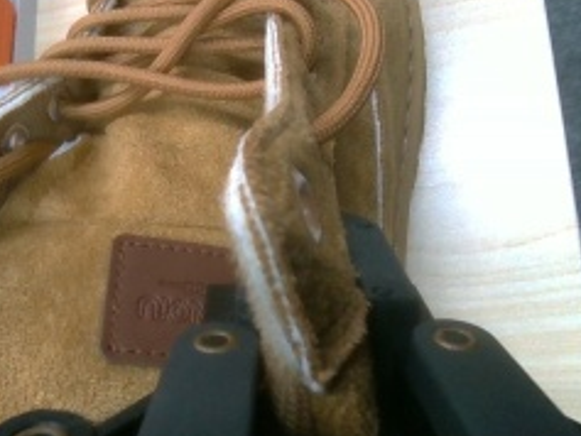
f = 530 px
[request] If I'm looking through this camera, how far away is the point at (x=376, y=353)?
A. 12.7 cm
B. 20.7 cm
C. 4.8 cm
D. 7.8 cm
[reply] D
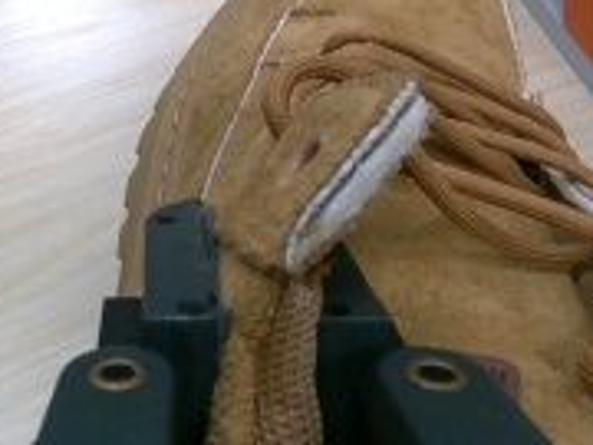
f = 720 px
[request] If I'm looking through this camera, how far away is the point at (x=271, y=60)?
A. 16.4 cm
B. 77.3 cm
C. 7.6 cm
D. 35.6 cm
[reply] A
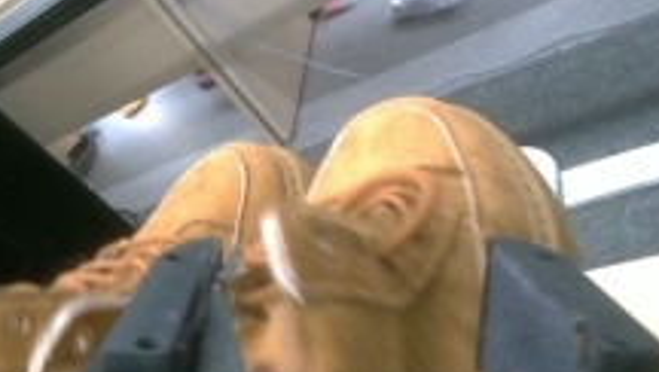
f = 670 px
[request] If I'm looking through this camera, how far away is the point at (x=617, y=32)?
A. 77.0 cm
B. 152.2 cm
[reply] B
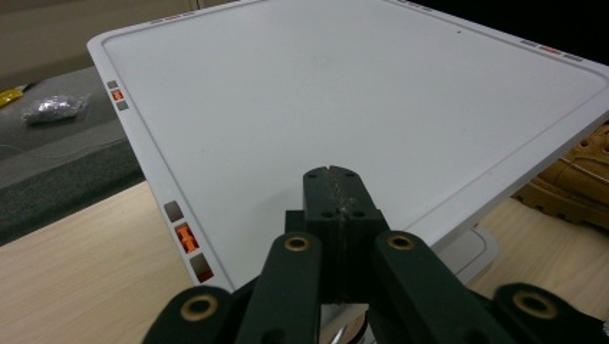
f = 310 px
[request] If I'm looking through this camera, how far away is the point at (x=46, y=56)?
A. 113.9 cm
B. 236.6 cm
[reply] A
